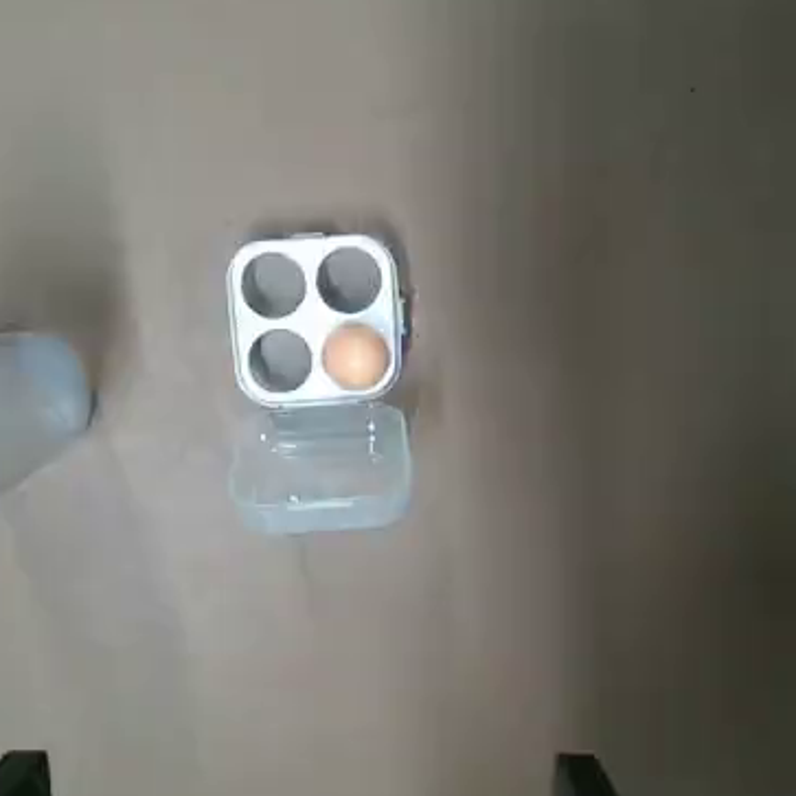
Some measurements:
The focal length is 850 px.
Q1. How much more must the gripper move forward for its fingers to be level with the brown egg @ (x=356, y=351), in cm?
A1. 36.8

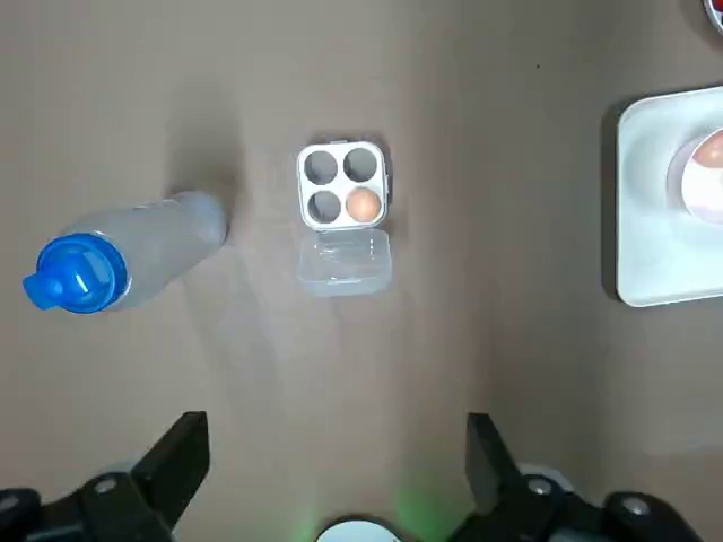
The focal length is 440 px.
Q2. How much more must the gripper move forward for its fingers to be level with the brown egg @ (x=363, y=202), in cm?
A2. 36.6

